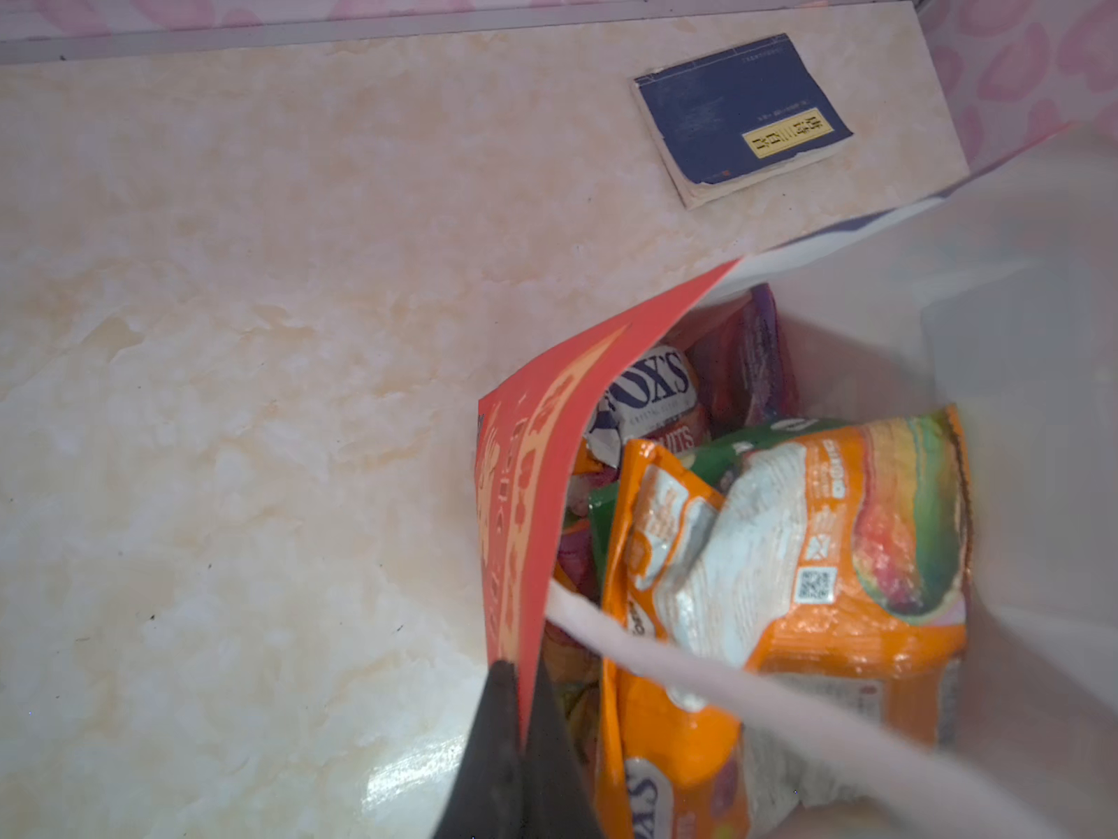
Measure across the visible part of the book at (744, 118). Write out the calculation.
Physical size ≈ 13.5 cm
Edge pixels: (720, 52), (767, 178)
Apparent size = √((767 − 720)² + (178 − 52)²) = 134 px
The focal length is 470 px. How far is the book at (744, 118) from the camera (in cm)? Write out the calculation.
Distance = focal length × physical size ÷ apparent size = 470 × 13.5 ÷ 134 = 47.4 cm
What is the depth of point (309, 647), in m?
0.345
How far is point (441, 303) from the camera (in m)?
0.397
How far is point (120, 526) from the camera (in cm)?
33.7
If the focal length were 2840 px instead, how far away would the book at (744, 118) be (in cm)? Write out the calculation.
Distance = focal length × physical size ÷ apparent size = 2840 × 13.5 ÷ 134 = 286.1 cm
